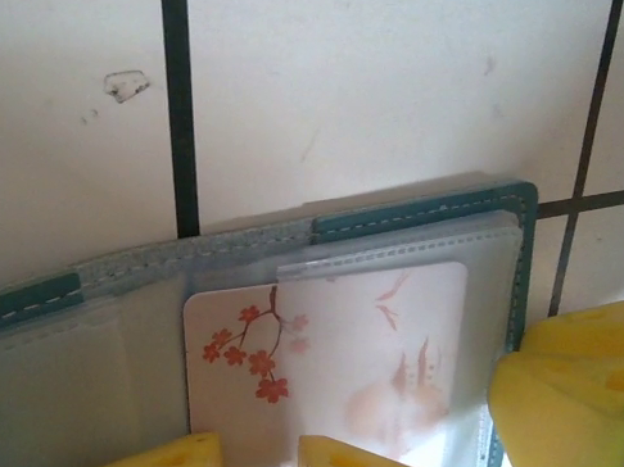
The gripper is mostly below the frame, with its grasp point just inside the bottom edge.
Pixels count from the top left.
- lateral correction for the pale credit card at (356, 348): right
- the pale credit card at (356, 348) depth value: 4.3 inches
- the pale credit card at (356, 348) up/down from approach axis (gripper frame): up 0.4 inches
